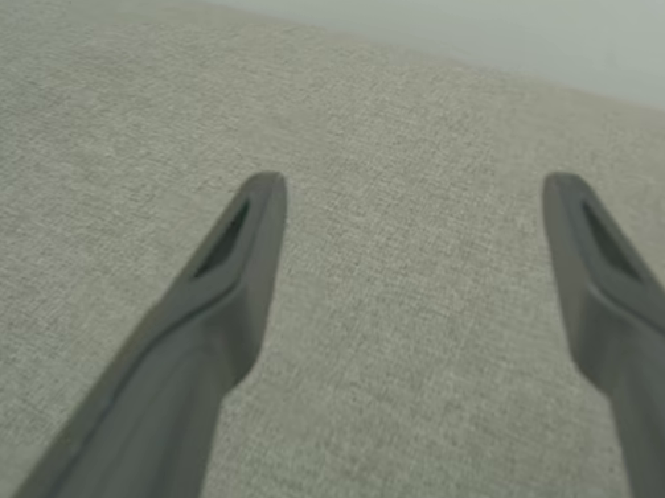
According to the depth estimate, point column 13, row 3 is 15.7 in from the camera.
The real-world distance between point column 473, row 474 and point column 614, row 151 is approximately 6.6 in.
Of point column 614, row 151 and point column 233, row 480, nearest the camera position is point column 233, row 480.
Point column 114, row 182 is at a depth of 10.3 in.
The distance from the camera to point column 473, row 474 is 6.9 in.
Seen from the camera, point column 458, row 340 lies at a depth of 8.0 in.
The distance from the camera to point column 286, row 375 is 7.8 in.
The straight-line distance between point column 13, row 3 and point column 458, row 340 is 14.0 in.
